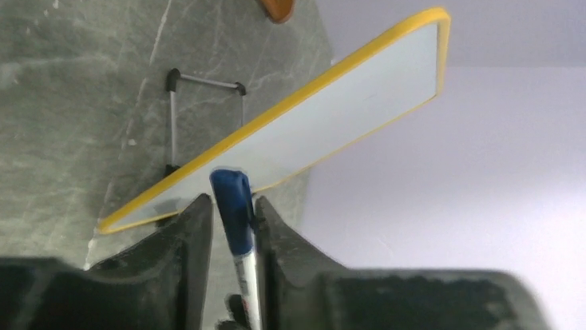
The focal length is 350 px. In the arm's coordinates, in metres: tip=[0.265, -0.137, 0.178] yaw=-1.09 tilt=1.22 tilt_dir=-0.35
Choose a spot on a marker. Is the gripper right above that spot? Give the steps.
Marker: at (229, 181)
Going straight down, the gripper lands at: (1, 158)
Gap right in the picture ≈ -0.015 m (as if seen from straight overhead; perspective puts the point's pixel right of the landing spot)
Gap up in the picture ≈ 0.011 m (as if seen from straight overhead; perspective puts the point's pixel below the landing spot)
Picture right, in the arm's axes = (cos(yaw), sin(yaw)) = (cos(-1.09), sin(-1.09)) = (0.462, -0.887)
Picture up, in the arm's axes = (-sin(yaw), cos(yaw)) = (0.887, 0.462)
Move = gap right · picture right + gap up · picture up = -0.015 · (0.462, -0.887) + 0.011 · (0.887, 0.462) = (0.003, 0.018) m
Goal = tip + move = (0.265, -0.137) + (0.003, 0.018) = (0.268, -0.119) m
Distance to move = √(0.003² + 0.018²) = 0.018 m
Lined up (within 0.02 m)? 0.018 < 0.02, so yes
